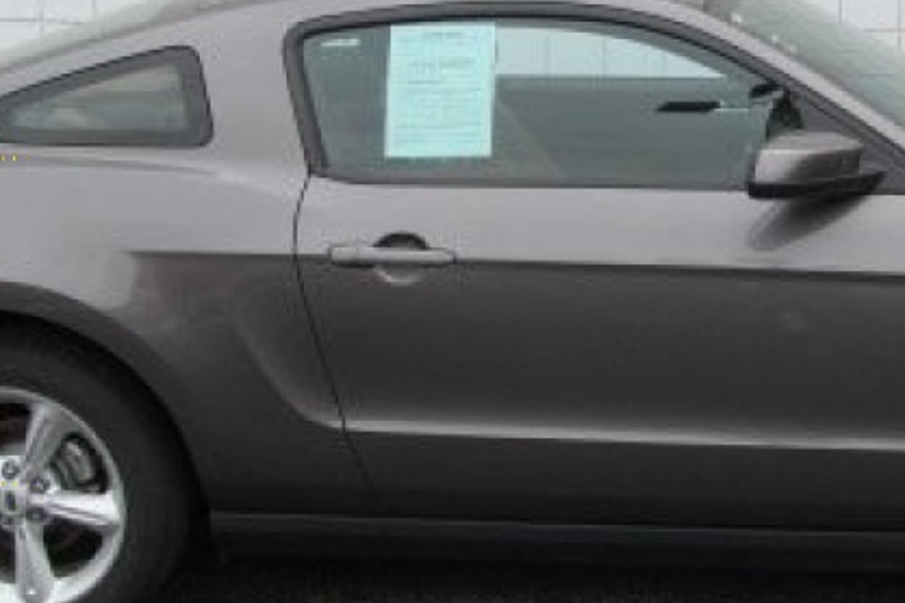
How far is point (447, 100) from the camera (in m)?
3.984
